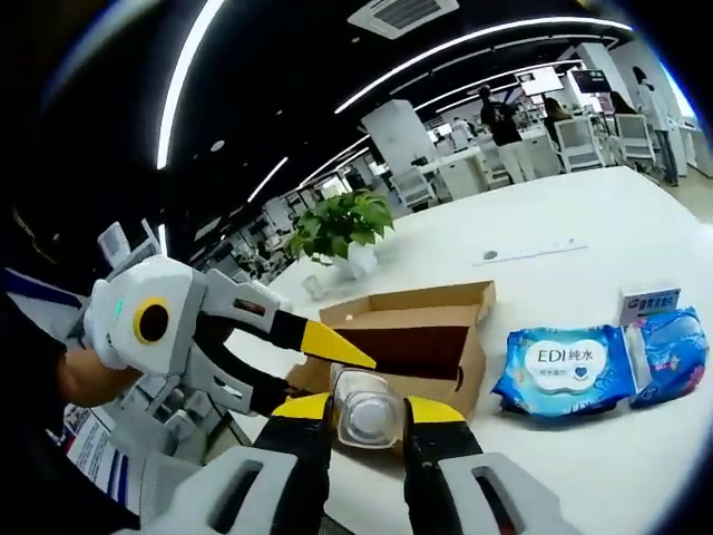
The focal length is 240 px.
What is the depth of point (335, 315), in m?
0.48
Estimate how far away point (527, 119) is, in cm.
308.6
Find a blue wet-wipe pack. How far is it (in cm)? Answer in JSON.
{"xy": [548, 379], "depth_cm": 18.9}
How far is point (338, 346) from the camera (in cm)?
13.6
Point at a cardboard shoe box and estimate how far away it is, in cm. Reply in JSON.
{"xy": [419, 333], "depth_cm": 31.3}
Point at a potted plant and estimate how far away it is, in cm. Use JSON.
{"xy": [340, 229], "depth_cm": 71.4}
